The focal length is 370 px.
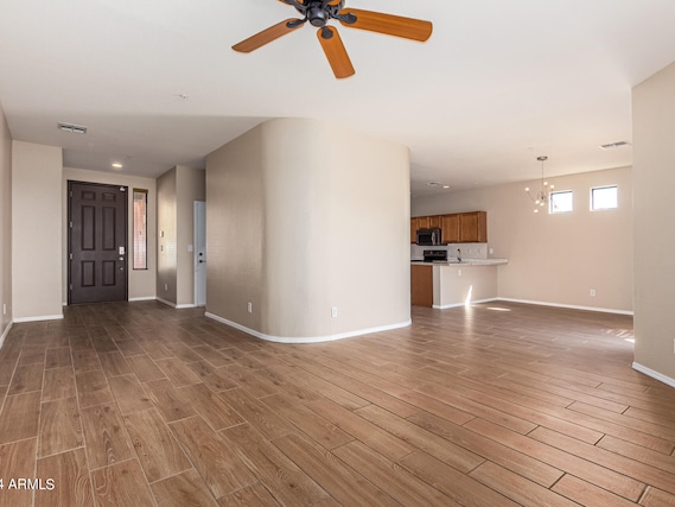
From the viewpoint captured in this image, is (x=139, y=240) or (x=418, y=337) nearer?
(x=418, y=337)

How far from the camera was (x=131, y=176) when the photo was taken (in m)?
8.18

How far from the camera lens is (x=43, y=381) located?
10.7ft

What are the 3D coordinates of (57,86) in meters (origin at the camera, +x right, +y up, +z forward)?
(-2.74, 1.64, 3.72)

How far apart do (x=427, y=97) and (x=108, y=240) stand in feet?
23.6

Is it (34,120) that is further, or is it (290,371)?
(34,120)

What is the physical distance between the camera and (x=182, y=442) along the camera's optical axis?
2219mm

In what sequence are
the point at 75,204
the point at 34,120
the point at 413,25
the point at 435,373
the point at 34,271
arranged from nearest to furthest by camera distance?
the point at 413,25
the point at 435,373
the point at 34,120
the point at 34,271
the point at 75,204

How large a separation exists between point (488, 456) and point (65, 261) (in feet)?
27.2

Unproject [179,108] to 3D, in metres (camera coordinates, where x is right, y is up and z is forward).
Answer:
(-1.77, 1.63, 4.22)

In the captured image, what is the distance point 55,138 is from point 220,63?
3.86 m

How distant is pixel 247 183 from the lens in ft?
17.0

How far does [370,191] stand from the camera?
516 centimetres

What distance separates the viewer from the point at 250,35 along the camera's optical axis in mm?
2799

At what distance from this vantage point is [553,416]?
2.49m

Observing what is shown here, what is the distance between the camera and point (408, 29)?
206 cm

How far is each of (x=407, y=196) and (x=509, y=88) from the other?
232 centimetres

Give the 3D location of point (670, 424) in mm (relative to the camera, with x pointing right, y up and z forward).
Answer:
(2181, -1116, 2323)

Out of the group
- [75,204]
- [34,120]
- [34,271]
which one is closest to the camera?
[34,120]

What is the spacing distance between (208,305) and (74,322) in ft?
6.35

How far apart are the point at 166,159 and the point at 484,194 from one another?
23.0ft

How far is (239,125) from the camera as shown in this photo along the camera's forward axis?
4.87 metres

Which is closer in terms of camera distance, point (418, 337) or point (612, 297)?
point (418, 337)
